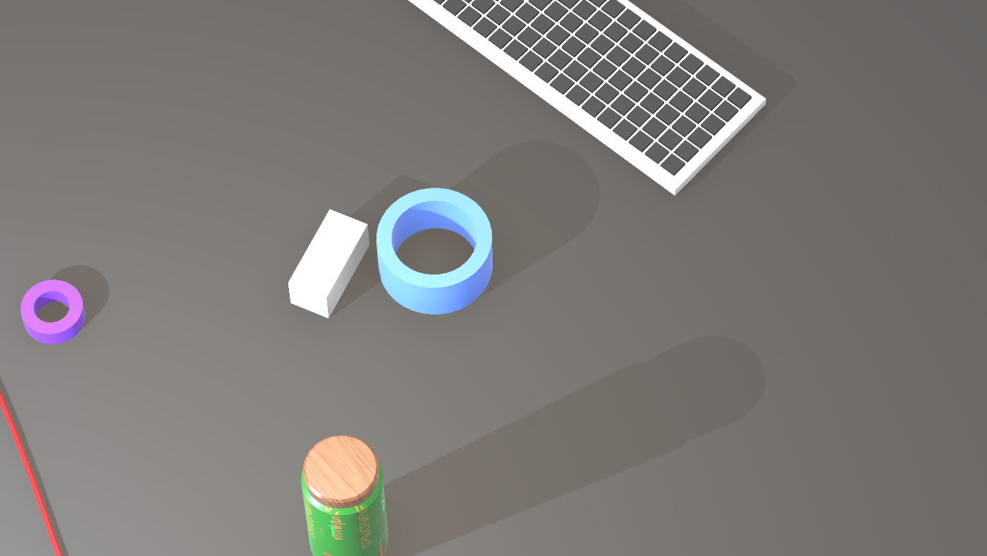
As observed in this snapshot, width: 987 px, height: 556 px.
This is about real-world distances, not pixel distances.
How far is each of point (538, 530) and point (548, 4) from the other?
536 millimetres

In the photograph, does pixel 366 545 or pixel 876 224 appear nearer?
pixel 366 545

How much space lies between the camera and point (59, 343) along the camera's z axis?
3.014m

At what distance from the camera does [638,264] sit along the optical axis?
3047mm

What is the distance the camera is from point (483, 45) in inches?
123.98

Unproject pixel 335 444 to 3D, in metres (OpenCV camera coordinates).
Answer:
(-0.130, 0.137, 2.801)

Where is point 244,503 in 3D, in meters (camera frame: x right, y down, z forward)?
(-0.215, 0.195, 2.934)

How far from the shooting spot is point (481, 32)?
315.3 centimetres

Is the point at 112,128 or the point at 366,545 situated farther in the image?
the point at 112,128

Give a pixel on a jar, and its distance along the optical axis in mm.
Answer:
(344,499), 2776 mm

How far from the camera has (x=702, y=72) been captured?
3.128 metres

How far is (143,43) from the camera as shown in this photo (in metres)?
3.172

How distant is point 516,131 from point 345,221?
0.644 ft

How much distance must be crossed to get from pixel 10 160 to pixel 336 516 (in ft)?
1.768

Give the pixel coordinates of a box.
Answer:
[328, 263]

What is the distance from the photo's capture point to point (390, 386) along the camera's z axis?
9.806 ft

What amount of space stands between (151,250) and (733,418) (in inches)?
21.51

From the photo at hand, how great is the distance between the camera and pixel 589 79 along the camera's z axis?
312.6 cm
